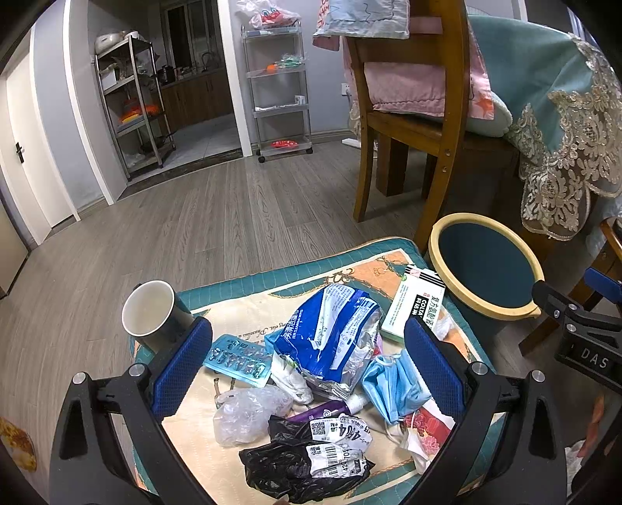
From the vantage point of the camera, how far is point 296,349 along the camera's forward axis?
0.771 ft

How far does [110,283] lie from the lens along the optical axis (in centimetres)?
72.5

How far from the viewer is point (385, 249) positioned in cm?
40.9

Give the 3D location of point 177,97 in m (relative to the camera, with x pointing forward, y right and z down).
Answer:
(2.292, -1.728, -2.061)

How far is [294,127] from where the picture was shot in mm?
1423

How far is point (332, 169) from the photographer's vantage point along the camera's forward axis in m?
1.21

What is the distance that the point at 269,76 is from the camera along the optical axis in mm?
1155

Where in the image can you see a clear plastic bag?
(245, 413)

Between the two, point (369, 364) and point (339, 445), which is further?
point (369, 364)

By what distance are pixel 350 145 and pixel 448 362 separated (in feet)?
5.29

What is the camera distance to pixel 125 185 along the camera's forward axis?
1.51 metres

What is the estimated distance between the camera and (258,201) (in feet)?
3.38

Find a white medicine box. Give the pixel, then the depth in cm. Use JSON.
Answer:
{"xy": [418, 303], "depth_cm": 30.4}

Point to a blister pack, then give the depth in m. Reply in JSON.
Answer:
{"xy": [237, 359], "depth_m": 0.273}

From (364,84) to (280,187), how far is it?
0.66 meters

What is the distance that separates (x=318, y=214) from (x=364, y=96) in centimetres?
47.7

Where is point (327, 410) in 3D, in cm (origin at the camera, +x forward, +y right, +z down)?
(21.5, 2.0, 16.6)

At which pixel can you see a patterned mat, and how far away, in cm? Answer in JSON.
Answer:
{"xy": [249, 311], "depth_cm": 34.7}

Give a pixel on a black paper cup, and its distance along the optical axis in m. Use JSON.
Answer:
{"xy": [156, 315], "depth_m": 0.260}

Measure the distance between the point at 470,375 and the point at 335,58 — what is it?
176.0 centimetres

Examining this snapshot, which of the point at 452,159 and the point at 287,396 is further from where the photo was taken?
the point at 452,159

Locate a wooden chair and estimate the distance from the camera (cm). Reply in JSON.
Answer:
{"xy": [408, 128], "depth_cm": 47.1}

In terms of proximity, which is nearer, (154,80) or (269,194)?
(269,194)
